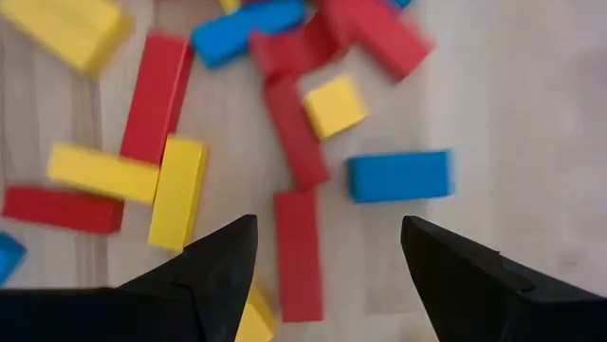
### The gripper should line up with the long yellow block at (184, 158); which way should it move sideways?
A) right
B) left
B)

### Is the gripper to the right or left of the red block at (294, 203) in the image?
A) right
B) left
A)

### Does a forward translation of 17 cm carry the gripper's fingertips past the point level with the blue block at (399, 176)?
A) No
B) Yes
B)

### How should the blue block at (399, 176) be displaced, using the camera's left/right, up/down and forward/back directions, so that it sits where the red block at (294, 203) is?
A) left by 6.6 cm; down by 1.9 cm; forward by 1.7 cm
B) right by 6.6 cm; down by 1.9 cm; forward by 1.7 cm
A)

